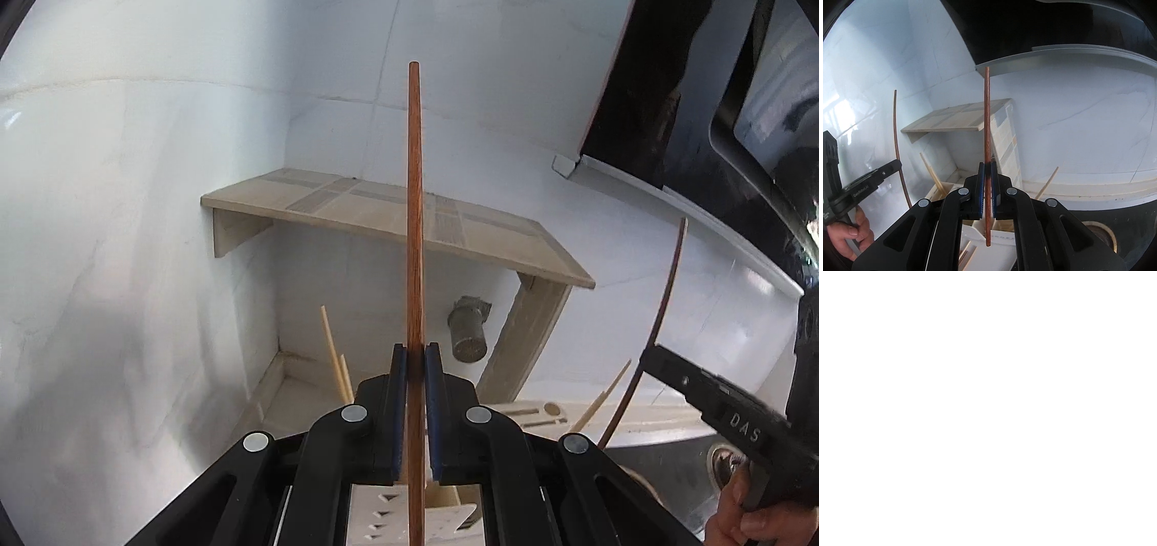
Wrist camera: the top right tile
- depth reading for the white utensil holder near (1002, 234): 19.8 cm
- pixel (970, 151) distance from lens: 43.6 cm
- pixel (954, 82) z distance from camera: 31.2 cm
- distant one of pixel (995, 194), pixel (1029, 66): pixel (1029, 66)
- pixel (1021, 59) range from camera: 14.5 cm
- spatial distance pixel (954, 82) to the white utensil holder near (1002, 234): 38.0 cm
